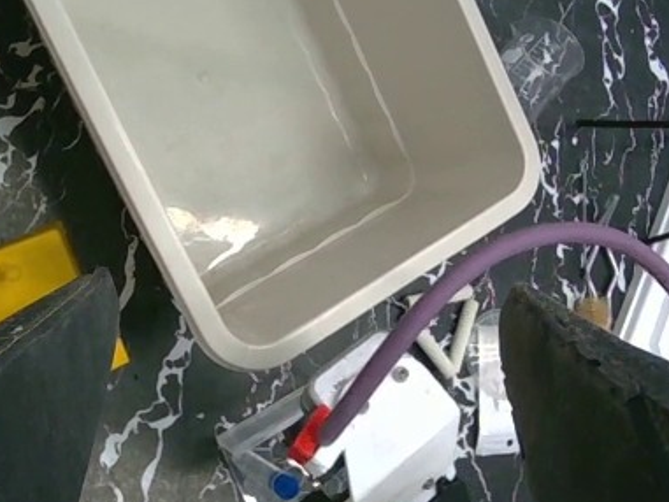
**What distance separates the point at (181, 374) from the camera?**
48.1 centimetres

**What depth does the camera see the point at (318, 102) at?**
51.7 centimetres

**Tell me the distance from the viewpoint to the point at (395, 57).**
46.3 centimetres

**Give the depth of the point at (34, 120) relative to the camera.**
44.2 centimetres

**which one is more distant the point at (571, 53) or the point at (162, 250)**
The point at (571, 53)

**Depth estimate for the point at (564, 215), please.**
61.8 centimetres

